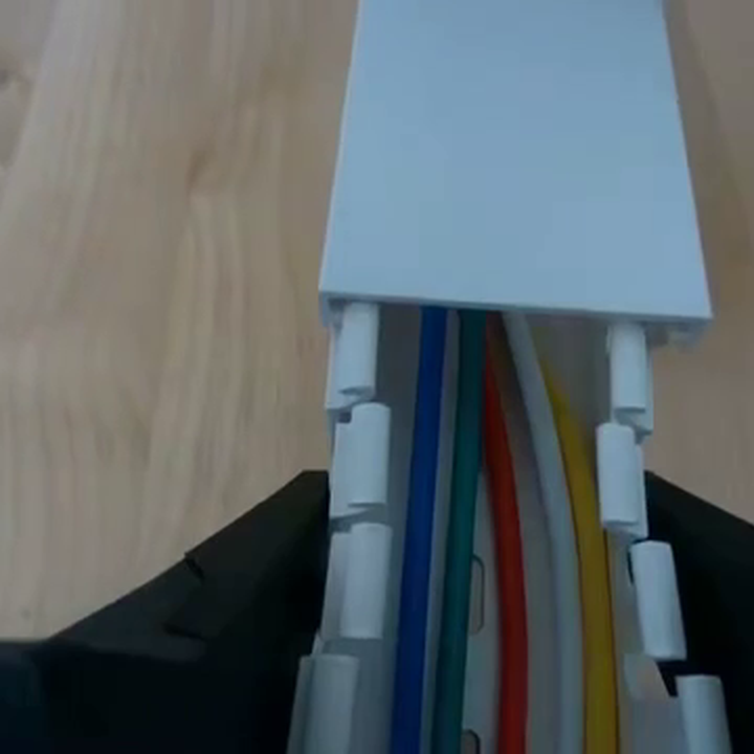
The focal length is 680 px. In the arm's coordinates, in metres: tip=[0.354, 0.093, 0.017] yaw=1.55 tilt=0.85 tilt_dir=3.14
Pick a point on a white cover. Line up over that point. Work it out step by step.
White cover: pixel (514, 145)
Spot straight below the gripper: (486, 501)
Offset right in the image ≈ 0.004 m
Offset up in the image ≈ 0.039 m
Image right, in the arm's axes = (cos(yaw), sin(yaw)) = (cos(1.55), sin(1.55)) = (0.021, 1.000)
Image up, in the arm's axes = (-sin(yaw), cos(yaw)) = (-1.000, 0.021)
Move = offset right × image right + offset up × image up = 0.004 × (0.021, 1.000) + 0.039 × (-1.000, 0.021) = (-0.039, 0.005) m
Target = tip + move = (0.354, 0.093) + (-0.039, 0.005) = (0.315, 0.098) m
Length of the move = √((-0.039)² + 0.005²) = 0.039 m
Lined up already (within 0.02 m)? 0.039 ≥ 0.02, so no
